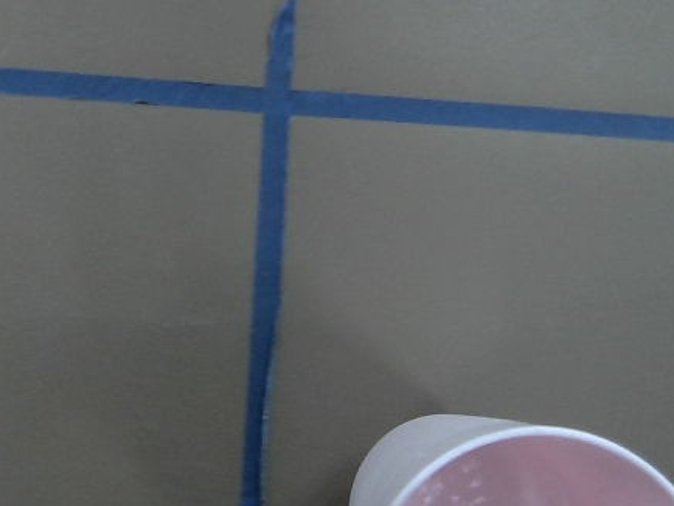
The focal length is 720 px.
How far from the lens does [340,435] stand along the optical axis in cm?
24.4

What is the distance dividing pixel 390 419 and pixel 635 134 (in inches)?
5.65

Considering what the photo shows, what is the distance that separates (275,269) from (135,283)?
0.047 m

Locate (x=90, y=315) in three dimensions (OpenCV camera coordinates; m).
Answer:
(-0.082, 0.021, 0.238)

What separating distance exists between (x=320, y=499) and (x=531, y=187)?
0.438 feet

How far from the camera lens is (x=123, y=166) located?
0.814 ft

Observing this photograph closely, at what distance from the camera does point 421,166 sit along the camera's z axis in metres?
0.264

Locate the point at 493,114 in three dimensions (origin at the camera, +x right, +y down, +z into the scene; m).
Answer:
(0.059, -0.052, 0.272)

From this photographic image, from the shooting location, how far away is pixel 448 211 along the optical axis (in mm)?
263

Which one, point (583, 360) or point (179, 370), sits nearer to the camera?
point (179, 370)

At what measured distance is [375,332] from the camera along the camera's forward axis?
0.251 meters

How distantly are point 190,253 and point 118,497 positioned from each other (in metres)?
0.081

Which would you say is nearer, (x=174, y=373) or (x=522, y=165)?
(x=174, y=373)

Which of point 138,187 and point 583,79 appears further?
point 583,79

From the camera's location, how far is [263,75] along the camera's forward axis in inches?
10.28

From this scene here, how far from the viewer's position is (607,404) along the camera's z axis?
260 mm

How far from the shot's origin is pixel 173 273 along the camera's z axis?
0.244 metres

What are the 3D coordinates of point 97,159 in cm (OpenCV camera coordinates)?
(-8.3, -3.3, 24.7)

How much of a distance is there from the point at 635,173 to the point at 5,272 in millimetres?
229

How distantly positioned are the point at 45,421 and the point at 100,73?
12.0 cm

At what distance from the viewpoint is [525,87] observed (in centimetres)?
27.6
